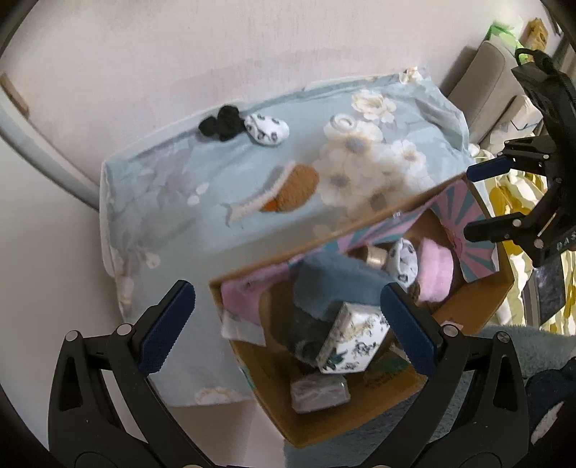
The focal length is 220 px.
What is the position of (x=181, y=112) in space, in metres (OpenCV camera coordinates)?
(-0.156, -0.180, 0.268)

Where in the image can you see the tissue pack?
(354, 338)

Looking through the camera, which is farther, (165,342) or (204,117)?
(204,117)

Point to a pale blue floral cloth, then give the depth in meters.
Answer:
(173, 202), 0.295 meters

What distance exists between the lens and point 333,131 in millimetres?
343

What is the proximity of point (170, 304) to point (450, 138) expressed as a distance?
536mm

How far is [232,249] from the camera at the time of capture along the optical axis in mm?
283

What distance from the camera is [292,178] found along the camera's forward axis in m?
0.265

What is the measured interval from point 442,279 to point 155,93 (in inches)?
18.07

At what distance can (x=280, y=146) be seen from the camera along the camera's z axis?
0.327m

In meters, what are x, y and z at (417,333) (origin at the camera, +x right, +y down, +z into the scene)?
(0.053, 0.040, 0.072)

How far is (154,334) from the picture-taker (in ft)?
0.223

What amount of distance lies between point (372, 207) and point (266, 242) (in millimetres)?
160

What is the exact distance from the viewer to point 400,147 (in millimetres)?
343

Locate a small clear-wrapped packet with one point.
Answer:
(319,392)

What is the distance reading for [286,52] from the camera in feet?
0.826

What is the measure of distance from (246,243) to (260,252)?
2.1cm

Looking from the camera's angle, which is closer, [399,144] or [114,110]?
[114,110]

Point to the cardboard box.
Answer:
(478,306)

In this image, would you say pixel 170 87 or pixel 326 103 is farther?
pixel 326 103

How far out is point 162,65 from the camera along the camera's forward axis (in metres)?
0.185

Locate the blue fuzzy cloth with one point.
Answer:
(334,280)
